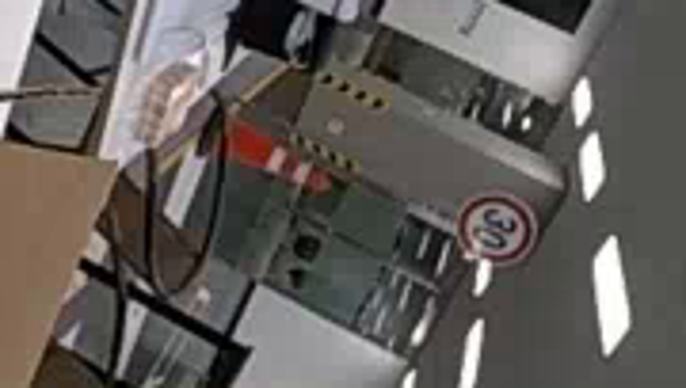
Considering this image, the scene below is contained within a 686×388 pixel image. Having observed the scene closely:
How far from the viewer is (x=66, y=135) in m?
2.320

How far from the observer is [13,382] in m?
0.373

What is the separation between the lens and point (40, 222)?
32.6cm

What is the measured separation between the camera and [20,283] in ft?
1.102
